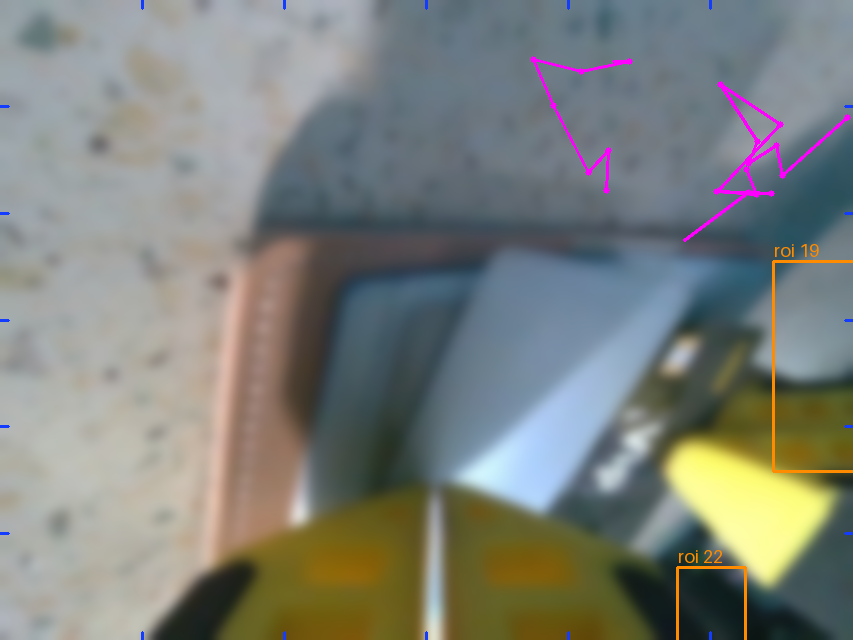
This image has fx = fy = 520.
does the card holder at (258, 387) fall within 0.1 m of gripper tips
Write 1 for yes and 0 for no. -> 1
